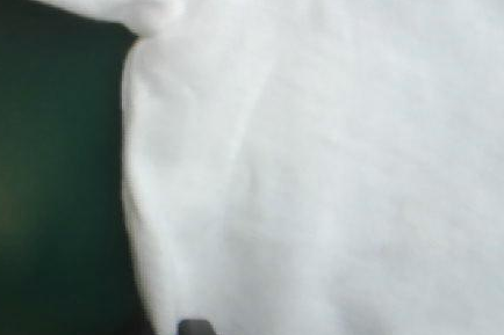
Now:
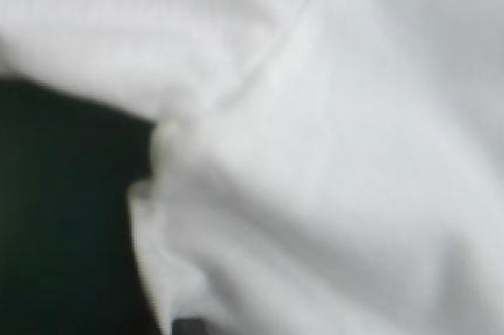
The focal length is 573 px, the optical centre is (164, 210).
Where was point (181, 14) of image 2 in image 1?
out of view
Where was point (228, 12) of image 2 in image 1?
out of view
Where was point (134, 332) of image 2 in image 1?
on the gripper
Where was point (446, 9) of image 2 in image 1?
out of view
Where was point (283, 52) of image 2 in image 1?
out of view
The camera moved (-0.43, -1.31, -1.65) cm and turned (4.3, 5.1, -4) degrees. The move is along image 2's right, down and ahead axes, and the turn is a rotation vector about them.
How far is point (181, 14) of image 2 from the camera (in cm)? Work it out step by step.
In image 1: out of view, so can't triangulate
Depth ≈ 11.6 cm
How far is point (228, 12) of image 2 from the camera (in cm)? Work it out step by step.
In image 1: out of view, so can't triangulate
Depth ≈ 11.6 cm
